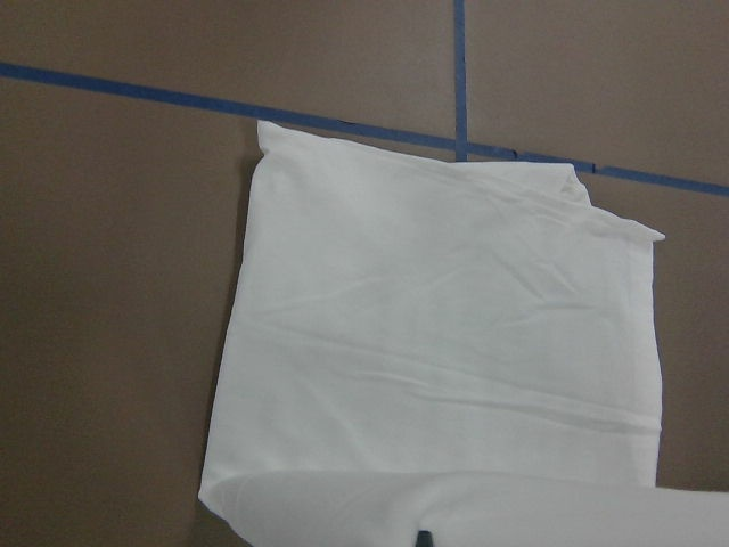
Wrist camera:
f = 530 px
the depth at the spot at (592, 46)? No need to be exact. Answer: It's roughly 19 inches from the lens.
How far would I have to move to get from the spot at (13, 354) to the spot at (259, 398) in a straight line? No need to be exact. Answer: roughly 6 inches
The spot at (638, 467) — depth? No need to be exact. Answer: Close to 16 inches.
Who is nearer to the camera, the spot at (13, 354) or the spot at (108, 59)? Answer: The spot at (13, 354) is closest.
